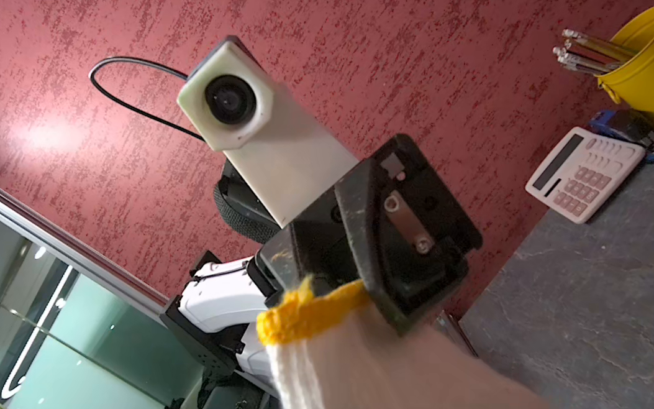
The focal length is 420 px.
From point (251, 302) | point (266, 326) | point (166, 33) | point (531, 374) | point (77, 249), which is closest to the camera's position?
point (266, 326)

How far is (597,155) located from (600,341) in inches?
10.81

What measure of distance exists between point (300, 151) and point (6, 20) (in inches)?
29.45

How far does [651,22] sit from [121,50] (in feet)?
2.505

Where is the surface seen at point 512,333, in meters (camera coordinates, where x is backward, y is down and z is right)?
(-0.590, 0.173, 0.265)

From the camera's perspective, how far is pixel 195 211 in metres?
0.747

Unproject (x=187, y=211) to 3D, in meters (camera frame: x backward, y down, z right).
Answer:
(-0.747, 0.012, -0.250)

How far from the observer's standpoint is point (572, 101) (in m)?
0.722

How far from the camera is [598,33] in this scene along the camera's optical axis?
70.4cm

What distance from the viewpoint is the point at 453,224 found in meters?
0.194

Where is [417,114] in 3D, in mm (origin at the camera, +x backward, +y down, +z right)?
(-722, -141, 153)

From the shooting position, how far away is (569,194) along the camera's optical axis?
623mm

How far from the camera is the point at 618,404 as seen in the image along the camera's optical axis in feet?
1.313

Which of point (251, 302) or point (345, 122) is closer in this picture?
point (251, 302)

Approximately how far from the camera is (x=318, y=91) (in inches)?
28.11

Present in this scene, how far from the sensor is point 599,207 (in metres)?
0.585

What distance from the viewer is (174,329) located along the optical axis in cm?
46.1

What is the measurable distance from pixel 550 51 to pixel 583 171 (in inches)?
8.26

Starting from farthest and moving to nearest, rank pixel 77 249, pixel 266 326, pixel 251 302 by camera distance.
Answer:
pixel 77 249 > pixel 251 302 > pixel 266 326

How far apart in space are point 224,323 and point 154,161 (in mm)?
400

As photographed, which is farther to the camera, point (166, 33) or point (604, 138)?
point (166, 33)

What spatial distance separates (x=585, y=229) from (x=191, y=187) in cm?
62.3
